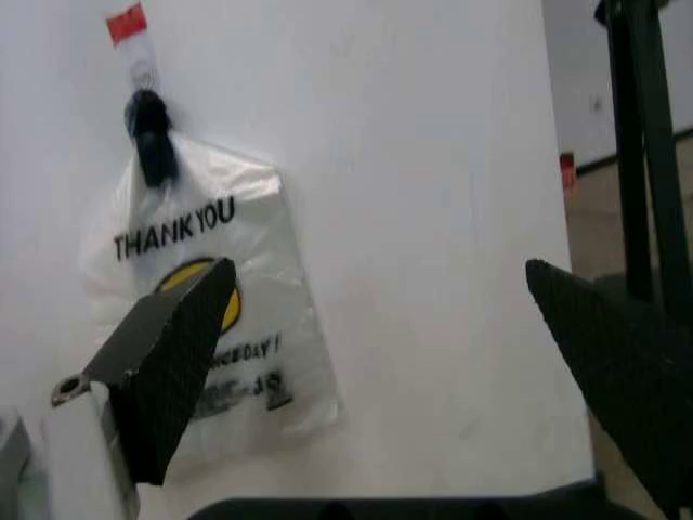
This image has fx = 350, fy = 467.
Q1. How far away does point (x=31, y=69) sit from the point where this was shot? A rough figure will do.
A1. 46 cm

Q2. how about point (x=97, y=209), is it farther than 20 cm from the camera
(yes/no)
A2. yes

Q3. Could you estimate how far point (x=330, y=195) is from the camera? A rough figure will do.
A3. 47 cm

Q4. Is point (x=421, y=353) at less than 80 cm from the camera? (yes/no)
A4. yes

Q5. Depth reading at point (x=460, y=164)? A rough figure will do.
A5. 46 cm

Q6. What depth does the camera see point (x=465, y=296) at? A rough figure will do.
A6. 49 cm

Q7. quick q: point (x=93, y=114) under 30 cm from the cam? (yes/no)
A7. no

